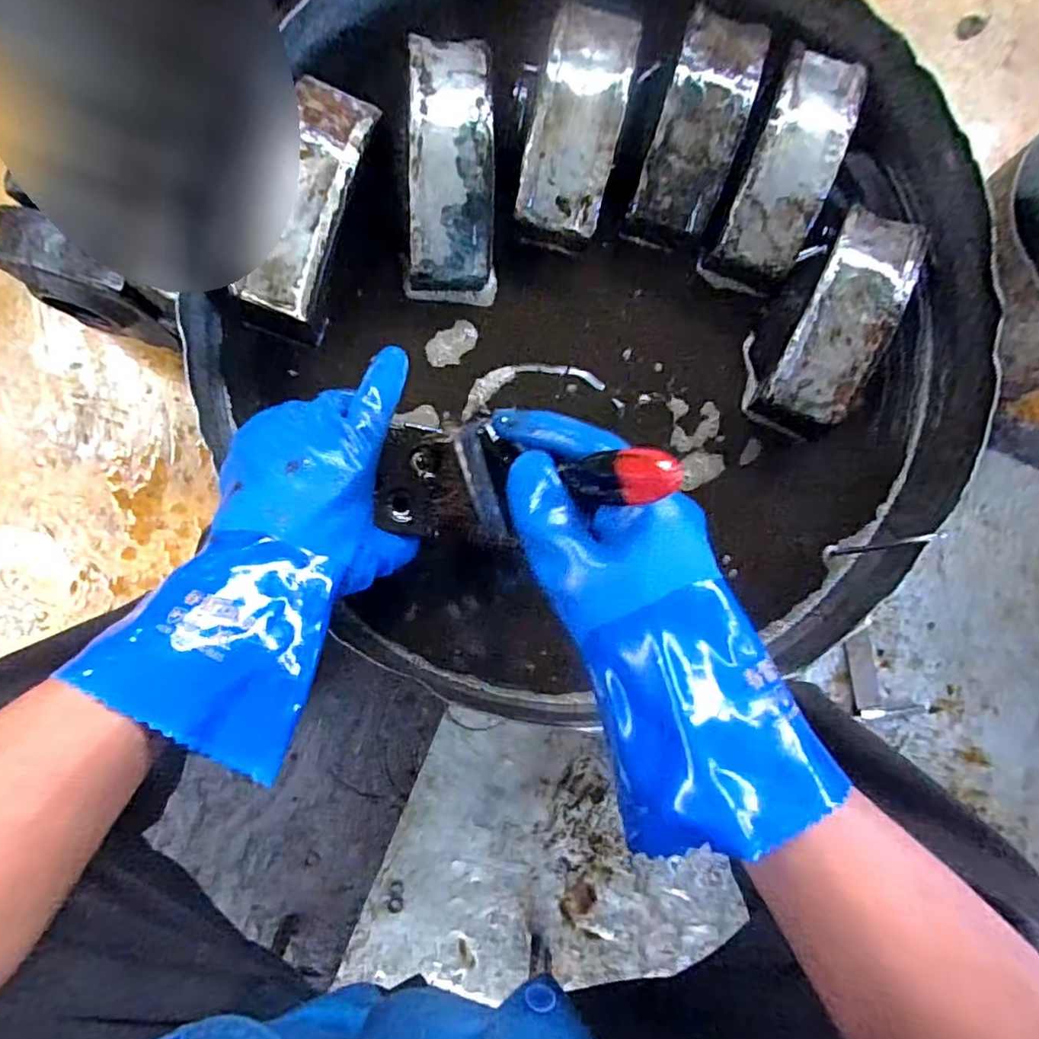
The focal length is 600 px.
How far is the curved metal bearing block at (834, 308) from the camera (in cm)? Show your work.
Opposite edges: (889, 219), (770, 426)
Actual size ≈ 17.5 cm
Apparent size = sqrt((889 - 770)^2 + (426 - 219)^2) = 239 px
Distance from the camera = focal length * actual size / apparent size = 600 * 17.5 / 239 = 43.9 cm
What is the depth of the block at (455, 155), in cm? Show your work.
Opposite edges: (455, 42), (449, 302)
Actual size ≈ 19.1 cm
Apparent size = sqrt((455 - 449)^2 + (302 - 42)^2) = 260 px
Distance from the camera = focal length * actual size / apparent size = 600 * 19.1 / 260 = 44.1 cm
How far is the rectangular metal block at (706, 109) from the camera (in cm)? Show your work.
Opposite edges: (734, 19), (663, 245)
Actual size ≈ 17.3 cm
Apparent size = sqrt((734 - 663)^2 + (245 - 19)^2) = 237 px
Distance from the camera = focal length * actual size / apparent size = 600 * 17.3 / 237 = 43.8 cm
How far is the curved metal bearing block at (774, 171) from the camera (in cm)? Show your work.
Opposite edges: (841, 60), (737, 291)
Actual size ≈ 18.6 cm
Apparent size = sqrt((841 - 737)^2 + (291 - 60)^2) = 253 px
Distance from the camera = focal length * actual size / apparent size = 600 * 18.6 / 253 = 44.1 cm
